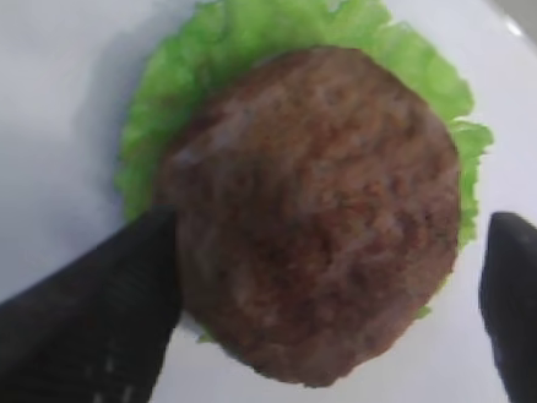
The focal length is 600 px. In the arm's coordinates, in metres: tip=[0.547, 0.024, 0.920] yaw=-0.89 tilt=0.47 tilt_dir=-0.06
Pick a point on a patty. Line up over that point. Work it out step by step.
Patty: pixel (309, 179)
Going straight down, the gripper lands at: (287, 224)
Error right in the image ≈ 0.006 m
Error up in the image ≈ 0.012 m
Image right, in the arm's axes = (cos(yaw), sin(yaw)) = (cos(-0.89), sin(-0.89)) = (0.629, -0.777)
Image up, in the arm's axes = (-sin(yaw), cos(yaw)) = (0.777, 0.629)
Move = error right × image right + error up × image up = 0.006 × (0.629, -0.777) + 0.012 × (0.777, 0.629) = (0.013, 0.003) m
Target = tip + move = (0.547, 0.024) + (0.013, 0.003) = (0.560, 0.027) m
Length of the move = √(0.013² + 0.003²) = 0.013 m
Lined up before moving (within 0.02 m)? 0.013 < 0.02, so yes
